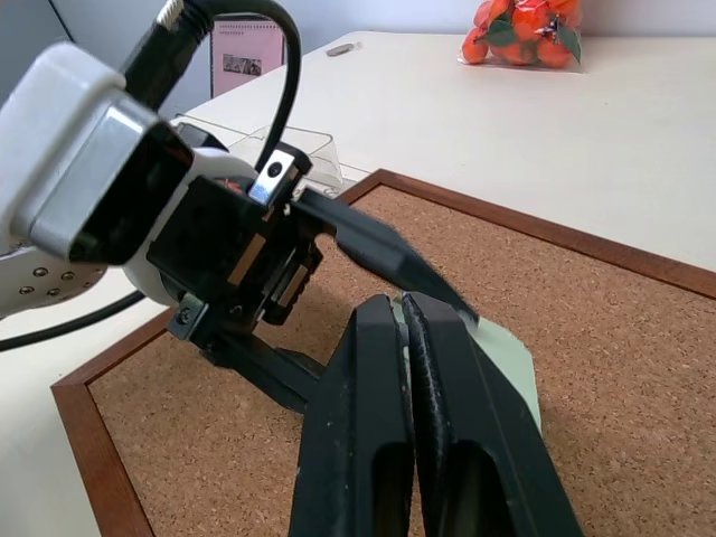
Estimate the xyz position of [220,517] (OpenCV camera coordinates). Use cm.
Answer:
(-5.5, 10.6, 18.4)

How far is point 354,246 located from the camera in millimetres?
150

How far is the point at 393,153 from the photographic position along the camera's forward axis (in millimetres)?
429

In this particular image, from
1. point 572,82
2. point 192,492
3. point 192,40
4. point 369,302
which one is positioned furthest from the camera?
point 572,82

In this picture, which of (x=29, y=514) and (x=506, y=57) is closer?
(x=29, y=514)

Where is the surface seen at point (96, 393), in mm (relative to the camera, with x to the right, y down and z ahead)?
(-150, 74, 255)

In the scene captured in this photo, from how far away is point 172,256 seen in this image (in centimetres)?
14.2

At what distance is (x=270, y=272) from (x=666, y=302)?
0.195 meters

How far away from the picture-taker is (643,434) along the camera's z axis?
172 millimetres

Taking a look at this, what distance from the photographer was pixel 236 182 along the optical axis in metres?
0.156

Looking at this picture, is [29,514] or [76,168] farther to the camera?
[29,514]

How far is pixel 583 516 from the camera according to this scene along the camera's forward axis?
0.155 m

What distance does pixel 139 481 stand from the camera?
0.205m

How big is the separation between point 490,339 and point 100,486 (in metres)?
0.197

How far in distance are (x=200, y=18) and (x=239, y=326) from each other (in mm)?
99

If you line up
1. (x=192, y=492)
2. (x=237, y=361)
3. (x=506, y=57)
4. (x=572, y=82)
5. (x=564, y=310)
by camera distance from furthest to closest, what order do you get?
(x=506, y=57), (x=572, y=82), (x=564, y=310), (x=192, y=492), (x=237, y=361)

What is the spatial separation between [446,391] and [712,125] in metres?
0.420

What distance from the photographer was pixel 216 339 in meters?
0.157

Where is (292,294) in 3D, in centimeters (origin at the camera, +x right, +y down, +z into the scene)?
(-2.4, 1.1, 18.0)

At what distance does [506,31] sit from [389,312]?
534 mm

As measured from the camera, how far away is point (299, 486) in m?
0.055

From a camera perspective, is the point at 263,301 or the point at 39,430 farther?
the point at 39,430

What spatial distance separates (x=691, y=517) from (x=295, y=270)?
0.540ft
